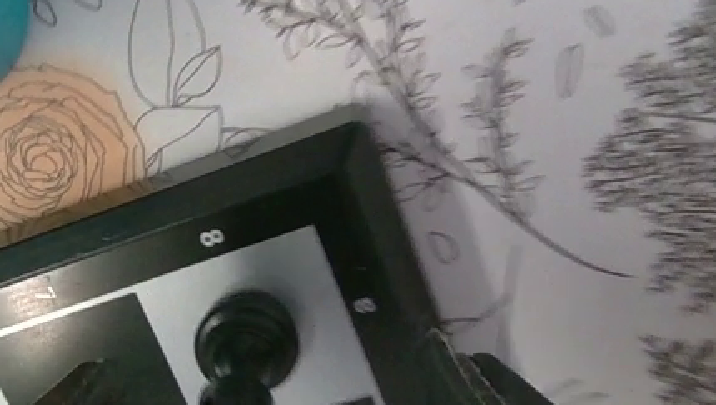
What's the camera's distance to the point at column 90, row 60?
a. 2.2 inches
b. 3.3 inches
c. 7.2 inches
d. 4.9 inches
d
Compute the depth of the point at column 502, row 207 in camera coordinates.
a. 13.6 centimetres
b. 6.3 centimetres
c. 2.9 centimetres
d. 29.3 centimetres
a
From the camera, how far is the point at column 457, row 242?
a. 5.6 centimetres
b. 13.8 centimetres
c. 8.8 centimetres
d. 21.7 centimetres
b
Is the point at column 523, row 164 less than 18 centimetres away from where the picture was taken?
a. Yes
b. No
a
